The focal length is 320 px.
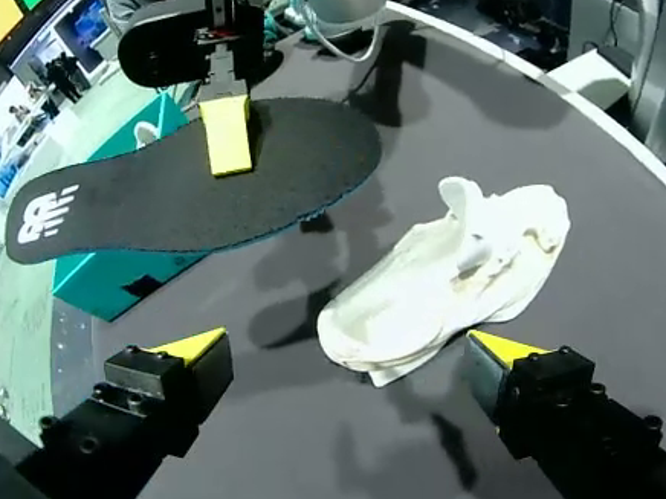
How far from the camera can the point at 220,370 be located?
3.91 inches

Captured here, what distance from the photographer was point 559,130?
368 mm

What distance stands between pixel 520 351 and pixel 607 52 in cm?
120.1

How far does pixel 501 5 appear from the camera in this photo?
5.537 feet

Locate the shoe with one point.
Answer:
(442, 275)

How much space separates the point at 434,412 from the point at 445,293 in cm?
14.3

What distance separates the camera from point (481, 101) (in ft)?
1.452

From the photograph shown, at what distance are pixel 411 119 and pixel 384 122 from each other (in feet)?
0.149

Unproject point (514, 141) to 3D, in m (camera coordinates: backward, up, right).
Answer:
(-0.389, 0.151, 0.256)

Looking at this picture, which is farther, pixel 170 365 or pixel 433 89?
pixel 433 89

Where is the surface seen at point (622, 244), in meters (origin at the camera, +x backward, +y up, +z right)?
(-0.271, -0.004, 0.343)

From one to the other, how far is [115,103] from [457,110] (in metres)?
4.768

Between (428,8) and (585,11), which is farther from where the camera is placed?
(428,8)

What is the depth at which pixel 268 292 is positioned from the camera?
16.45 inches

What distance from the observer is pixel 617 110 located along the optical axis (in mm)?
586

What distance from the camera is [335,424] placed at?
0.314 m

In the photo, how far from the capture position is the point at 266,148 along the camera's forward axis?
0.550ft

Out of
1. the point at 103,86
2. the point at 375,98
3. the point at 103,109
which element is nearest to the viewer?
the point at 375,98
